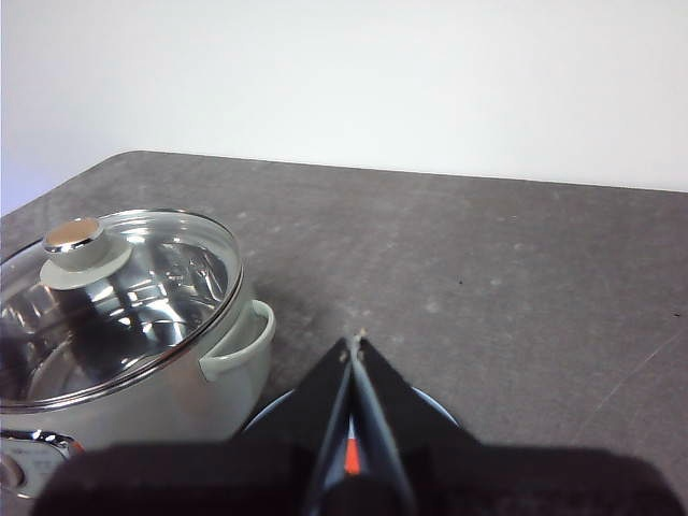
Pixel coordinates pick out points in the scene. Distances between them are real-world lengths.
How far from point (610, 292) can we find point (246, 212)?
0.520 m

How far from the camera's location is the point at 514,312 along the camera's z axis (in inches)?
20.87

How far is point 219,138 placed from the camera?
3.085 feet

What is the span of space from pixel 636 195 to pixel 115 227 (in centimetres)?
67.8

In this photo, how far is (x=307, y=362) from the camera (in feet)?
1.642

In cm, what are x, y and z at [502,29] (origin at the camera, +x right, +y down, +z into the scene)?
(20.8, -31.5, 67.5)

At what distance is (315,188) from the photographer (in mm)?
816

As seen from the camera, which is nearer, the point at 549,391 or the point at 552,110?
the point at 549,391

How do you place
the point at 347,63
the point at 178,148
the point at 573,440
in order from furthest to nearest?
the point at 178,148 > the point at 347,63 > the point at 573,440

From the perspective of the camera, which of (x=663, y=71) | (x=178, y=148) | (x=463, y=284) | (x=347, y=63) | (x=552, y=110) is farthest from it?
(x=178, y=148)

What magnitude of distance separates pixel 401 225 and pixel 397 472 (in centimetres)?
63.0

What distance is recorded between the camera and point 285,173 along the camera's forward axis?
875mm

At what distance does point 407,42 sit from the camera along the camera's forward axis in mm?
730

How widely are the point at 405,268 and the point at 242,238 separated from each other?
25.0 cm

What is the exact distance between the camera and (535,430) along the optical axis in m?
0.413

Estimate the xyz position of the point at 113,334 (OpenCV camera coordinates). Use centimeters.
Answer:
(-23.3, 7.6, 47.4)

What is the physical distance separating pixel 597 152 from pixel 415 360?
0.459 metres

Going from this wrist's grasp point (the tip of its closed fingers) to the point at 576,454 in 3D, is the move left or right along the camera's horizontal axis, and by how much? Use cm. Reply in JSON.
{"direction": "right", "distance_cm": 2.6}

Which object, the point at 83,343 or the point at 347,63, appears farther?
the point at 347,63

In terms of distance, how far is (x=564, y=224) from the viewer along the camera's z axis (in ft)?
2.154

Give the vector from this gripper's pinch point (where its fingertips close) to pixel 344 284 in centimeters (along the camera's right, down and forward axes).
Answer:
(-1.0, 0.8, 46.4)

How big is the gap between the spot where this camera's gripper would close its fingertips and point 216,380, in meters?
0.264

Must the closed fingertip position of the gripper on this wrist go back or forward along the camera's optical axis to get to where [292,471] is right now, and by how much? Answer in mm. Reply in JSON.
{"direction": "back", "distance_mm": 77}

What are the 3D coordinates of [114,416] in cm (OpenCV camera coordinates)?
(-16.0, 10.8, 32.7)

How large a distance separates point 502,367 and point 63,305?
0.413 meters

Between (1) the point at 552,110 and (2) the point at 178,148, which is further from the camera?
(2) the point at 178,148

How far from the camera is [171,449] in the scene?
0.185 ft
